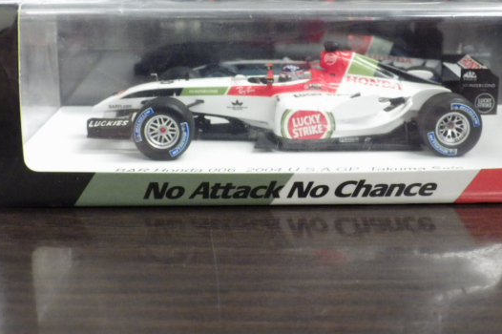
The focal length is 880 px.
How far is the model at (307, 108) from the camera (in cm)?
23.4
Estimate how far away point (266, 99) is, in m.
0.22
